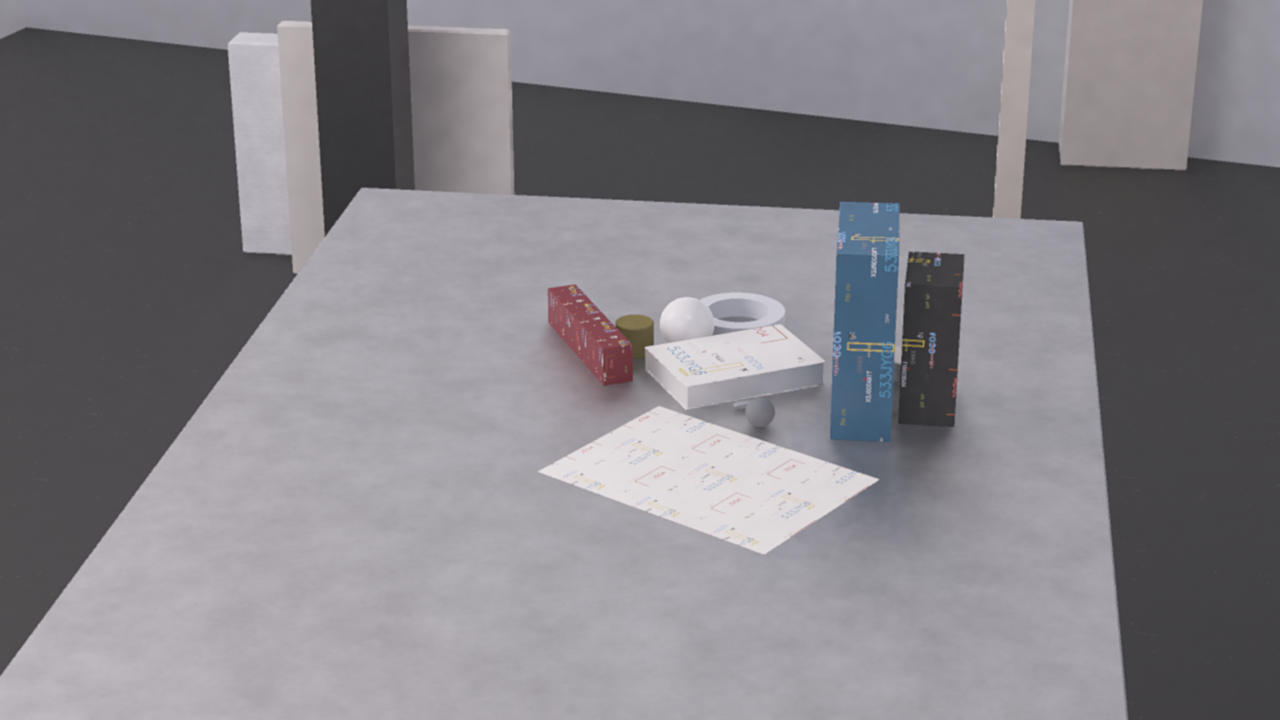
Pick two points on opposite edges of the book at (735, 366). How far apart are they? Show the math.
Physical size ≈ 18.8 cm
Edge pixels: (656, 380), (815, 353)
Size in the image = √((815 − 656)² + (380 − 353)²) = 161 px
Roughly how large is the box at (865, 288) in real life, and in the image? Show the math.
Physical size ≈ 26.6 cm
Edge pixels: (860, 440), (869, 203)
Size in the image = √((869 − 860)² + (440 − 203)²) = 237 px
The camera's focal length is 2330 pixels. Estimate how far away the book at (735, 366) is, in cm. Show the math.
Distance = focal length × physical size ÷ size in the image = 2330 × 18.8 ÷ 161 = 272.1 cm
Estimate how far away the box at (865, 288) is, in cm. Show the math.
Distance = focal length × physical size ÷ size in the image = 2330 × 26.6 ÷ 237 = 261.5 cm
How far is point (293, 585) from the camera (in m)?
2.273
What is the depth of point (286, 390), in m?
2.689
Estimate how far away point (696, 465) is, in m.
2.511
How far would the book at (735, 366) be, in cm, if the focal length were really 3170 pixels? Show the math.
Distance = focal length × physical size ÷ size in the image = 3170 × 18.8 ÷ 161 = 370.2 cm
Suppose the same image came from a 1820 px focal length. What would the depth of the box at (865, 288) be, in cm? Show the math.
Distance = focal length × physical size ÷ size in the image = 1820 × 26.6 ÷ 237 = 204.3 cm
